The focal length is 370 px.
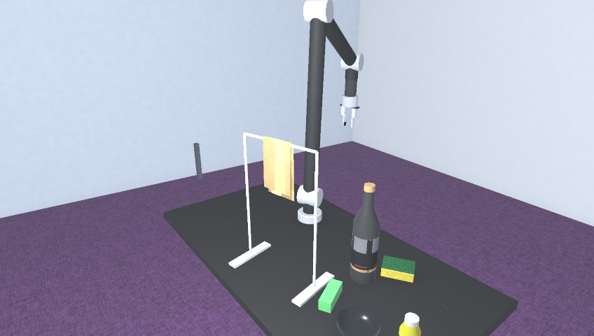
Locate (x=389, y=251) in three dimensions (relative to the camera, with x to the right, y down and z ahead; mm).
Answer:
(311, 280, 1224)

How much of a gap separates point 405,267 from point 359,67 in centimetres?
84.9

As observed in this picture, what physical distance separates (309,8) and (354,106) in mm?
533

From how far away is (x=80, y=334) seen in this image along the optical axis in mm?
2094

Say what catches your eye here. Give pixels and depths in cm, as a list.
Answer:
- bottle (365, 239): 101.6 cm
- block (330, 295): 97.7 cm
- sponge (398, 269): 107.7 cm

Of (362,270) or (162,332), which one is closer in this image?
(362,270)

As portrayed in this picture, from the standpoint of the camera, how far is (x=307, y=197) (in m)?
1.362

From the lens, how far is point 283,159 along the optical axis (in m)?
0.967

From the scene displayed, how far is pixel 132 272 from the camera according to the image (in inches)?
103.07

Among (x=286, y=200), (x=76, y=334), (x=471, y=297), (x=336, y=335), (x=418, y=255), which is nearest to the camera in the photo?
(x=336, y=335)

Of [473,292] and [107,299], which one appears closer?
[473,292]

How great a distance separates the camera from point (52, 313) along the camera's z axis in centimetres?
224.7

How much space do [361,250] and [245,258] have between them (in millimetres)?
376

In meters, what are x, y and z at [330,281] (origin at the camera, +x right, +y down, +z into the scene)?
(0.094, 0.320, 1.033)

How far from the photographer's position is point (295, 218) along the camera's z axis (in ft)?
4.700

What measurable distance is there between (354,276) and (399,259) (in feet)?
0.518

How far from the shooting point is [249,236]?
1170mm

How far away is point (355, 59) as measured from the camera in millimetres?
1510
